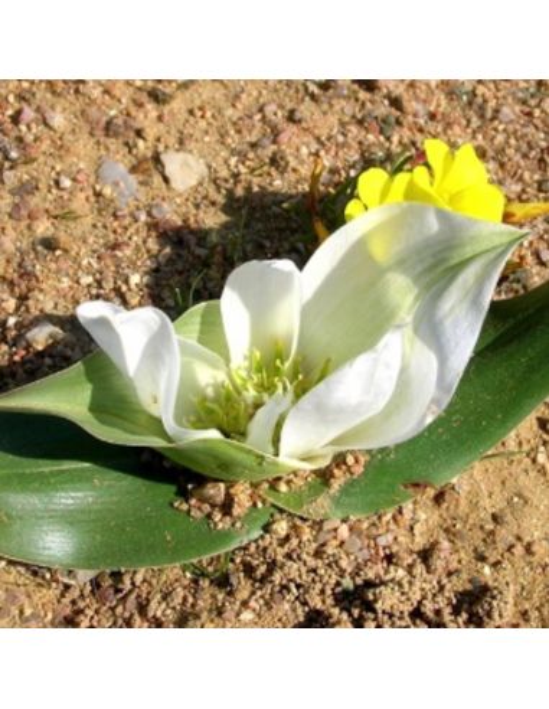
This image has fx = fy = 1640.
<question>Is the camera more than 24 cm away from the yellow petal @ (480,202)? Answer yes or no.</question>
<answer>Yes</answer>
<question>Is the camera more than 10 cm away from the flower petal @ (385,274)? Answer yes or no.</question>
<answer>Yes</answer>
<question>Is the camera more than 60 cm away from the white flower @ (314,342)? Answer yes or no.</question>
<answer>No</answer>
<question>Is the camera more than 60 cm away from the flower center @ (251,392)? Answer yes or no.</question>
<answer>No</answer>
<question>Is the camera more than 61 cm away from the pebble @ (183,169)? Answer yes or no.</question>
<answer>No</answer>
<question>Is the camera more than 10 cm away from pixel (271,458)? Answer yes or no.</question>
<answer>Yes</answer>
